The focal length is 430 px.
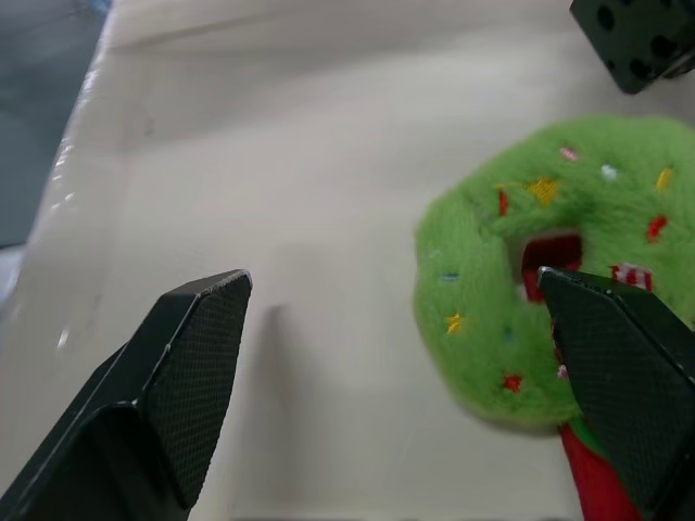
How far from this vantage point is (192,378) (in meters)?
0.069

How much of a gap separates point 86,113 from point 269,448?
0.456 feet

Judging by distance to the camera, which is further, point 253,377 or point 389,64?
point 389,64

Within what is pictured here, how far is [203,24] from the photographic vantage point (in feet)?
0.570

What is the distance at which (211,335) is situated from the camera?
78 mm

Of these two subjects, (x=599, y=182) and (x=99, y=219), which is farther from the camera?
(x=99, y=219)

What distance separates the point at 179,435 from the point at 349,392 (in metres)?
0.044

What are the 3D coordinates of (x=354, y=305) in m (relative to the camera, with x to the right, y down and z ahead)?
(0.001, 0.013, 0.109)

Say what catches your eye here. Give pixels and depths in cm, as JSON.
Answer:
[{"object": "donut", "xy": [512, 271], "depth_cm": 10.5}]

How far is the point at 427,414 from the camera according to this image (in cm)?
9.5

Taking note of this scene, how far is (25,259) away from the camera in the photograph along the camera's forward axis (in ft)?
0.417

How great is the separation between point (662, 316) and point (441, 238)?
2.04 inches

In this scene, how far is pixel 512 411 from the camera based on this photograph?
0.091 m

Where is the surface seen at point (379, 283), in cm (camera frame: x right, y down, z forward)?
(0.7, 0.7, 11.0)

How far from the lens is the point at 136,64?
16.6cm

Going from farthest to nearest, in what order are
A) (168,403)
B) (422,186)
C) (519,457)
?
(422,186)
(519,457)
(168,403)

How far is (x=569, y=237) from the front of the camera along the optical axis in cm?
10.6

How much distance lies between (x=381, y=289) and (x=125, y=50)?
0.492ft
